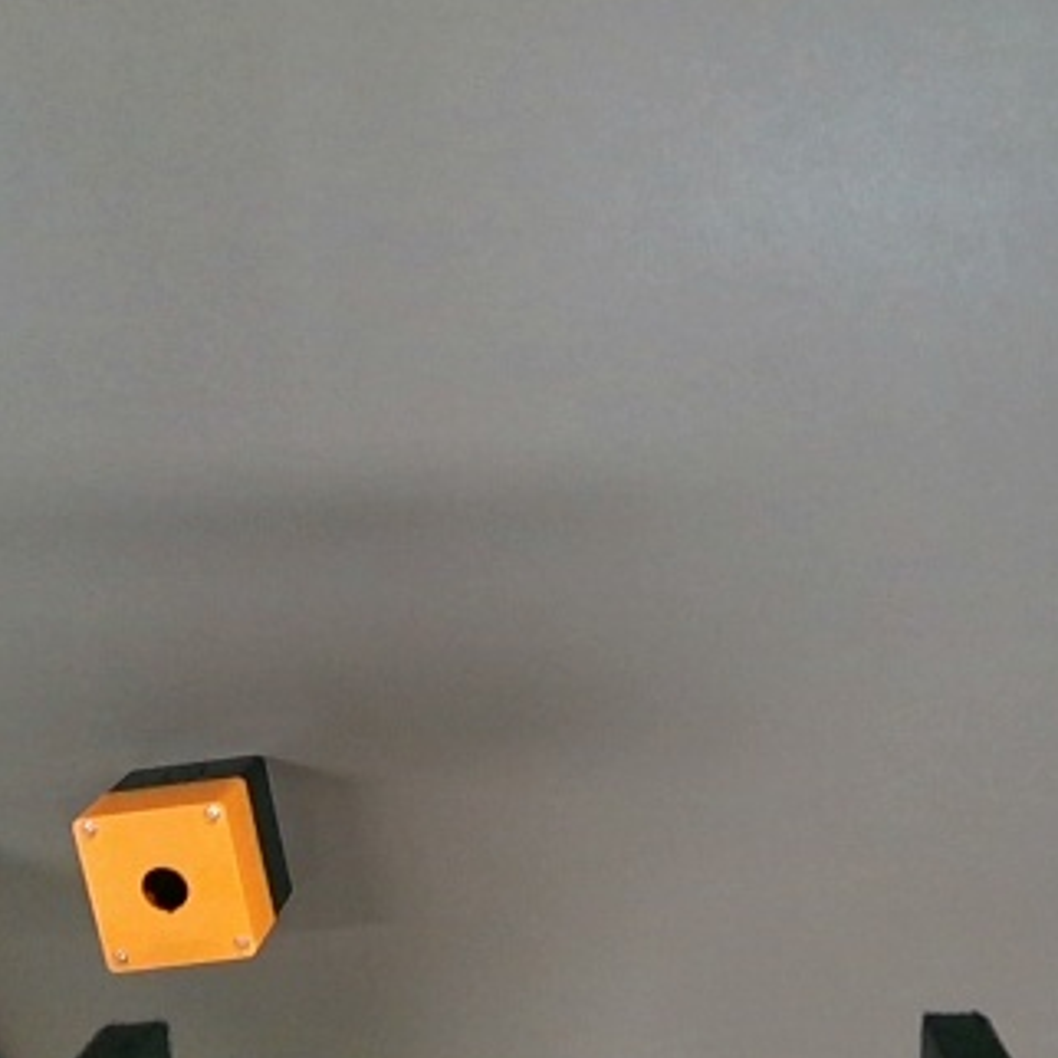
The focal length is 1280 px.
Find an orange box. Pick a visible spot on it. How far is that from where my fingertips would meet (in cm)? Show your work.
Where the fingertips would meet: at (547, 1036), depth ≈ 16.4 cm
Orange box: at (182, 862), depth ≈ 58.0 cm
Forward = object depth − fingertip depth = 58.0 − 16.4 = 41.6 cm
Right of the fingertips ≈ -19.5 cm
Down from the fingertips ≈ 7.2 cm
Total distance = √(forward² + right² + down²) = √(41.6² + (-19.5)² + 7.2²) = 46.5 cm
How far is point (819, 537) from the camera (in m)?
0.605
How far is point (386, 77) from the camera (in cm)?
56.4
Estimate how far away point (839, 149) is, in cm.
56.6
